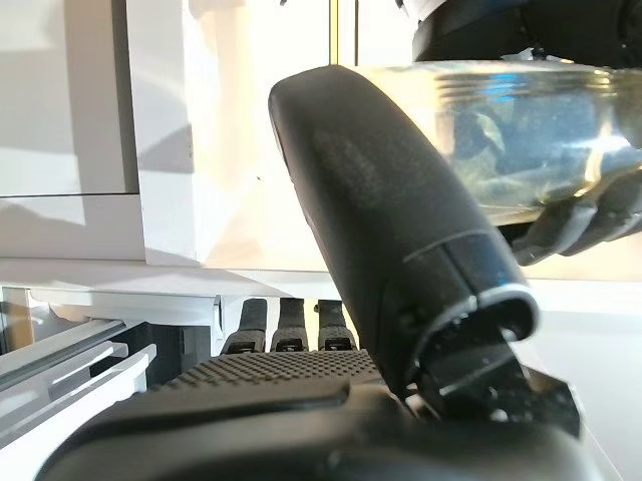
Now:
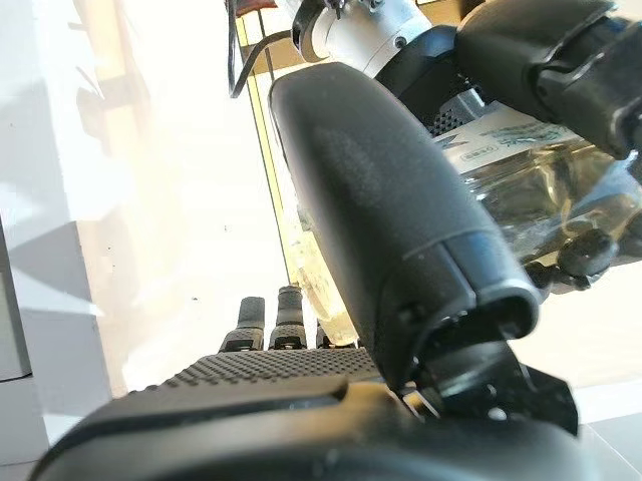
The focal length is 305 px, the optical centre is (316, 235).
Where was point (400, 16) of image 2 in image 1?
out of view
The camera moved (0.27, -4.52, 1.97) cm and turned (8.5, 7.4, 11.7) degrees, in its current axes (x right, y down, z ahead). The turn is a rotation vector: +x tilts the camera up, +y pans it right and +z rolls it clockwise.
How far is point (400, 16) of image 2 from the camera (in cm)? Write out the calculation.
Match in image 1: out of view, so can't triangulate
Depth: about 17.0 cm
